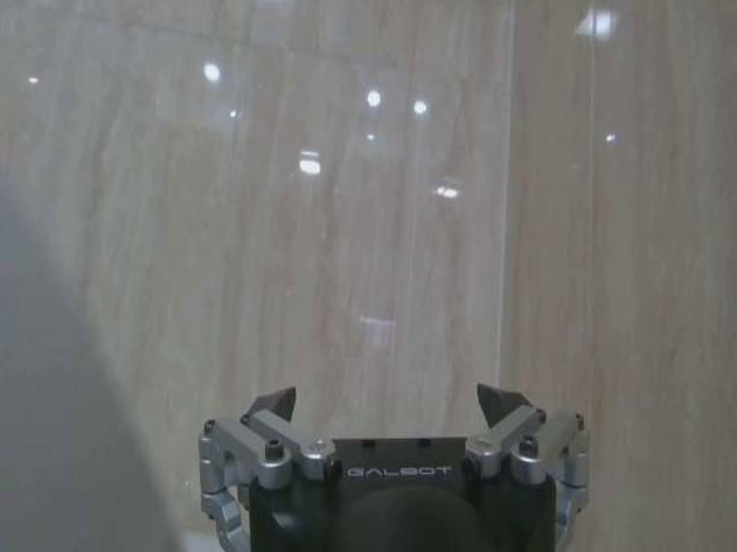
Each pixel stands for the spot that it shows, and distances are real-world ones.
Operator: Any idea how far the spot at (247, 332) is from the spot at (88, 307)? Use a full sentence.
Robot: Measured in 3D, the distance from the spot at (247, 332) to the spot at (88, 307) is 266 mm.
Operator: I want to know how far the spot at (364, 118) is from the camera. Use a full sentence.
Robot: Relative to the camera, the spot at (364, 118) sits at a depth of 673 mm.
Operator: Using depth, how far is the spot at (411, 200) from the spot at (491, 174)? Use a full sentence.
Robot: distance from the spot at (411, 200) to the spot at (491, 174) is roughly 145 mm
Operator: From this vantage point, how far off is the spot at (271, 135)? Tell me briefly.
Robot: The depth at the spot at (271, 135) is 664 mm.
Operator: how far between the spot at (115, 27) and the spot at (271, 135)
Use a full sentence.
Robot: A straight line from the spot at (115, 27) to the spot at (271, 135) would be 322 mm long.
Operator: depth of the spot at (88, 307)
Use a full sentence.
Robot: Along the camera's viewing axis, the spot at (88, 307) is 625 mm out.
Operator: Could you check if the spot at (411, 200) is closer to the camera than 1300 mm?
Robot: yes
